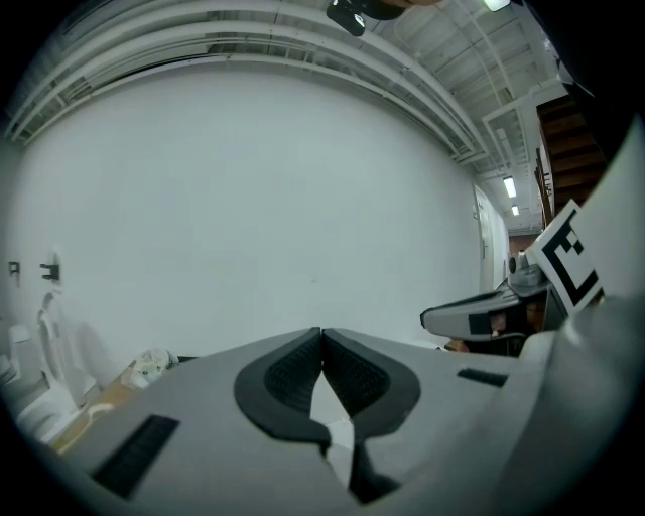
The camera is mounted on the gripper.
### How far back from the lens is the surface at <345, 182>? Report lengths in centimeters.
85.0 cm

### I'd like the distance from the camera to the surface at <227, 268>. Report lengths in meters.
0.606 m

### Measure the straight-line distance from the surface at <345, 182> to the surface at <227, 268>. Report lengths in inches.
30.7 in

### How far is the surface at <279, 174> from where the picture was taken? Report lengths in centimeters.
70.7 cm

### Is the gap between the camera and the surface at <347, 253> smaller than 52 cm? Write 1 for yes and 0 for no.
0

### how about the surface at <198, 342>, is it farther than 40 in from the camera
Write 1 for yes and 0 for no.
0

